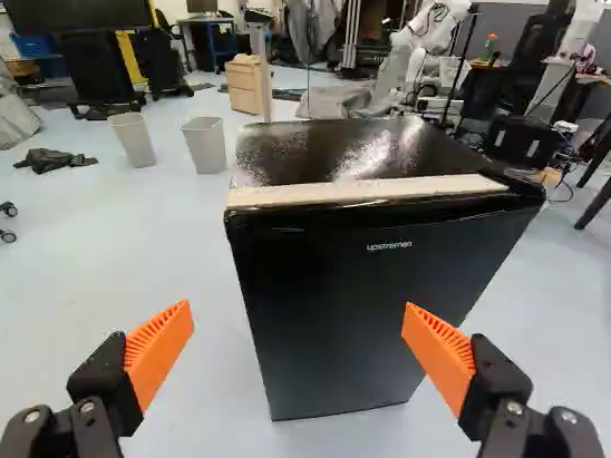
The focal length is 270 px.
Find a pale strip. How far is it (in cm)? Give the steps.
Location: (472, 183)
Edge pixels: (227, 199), (499, 182)
Span in the image = sqrt((499 - 227)**2 + (199 - 182)**2) = 273 px
Actual span ~ 42.9 cm
Depth = focal length * actual span / span in the image = 270 * 42.9 / 273 = 42.4 cm
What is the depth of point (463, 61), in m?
1.911
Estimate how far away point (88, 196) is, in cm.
202.9
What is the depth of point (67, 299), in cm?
127.2
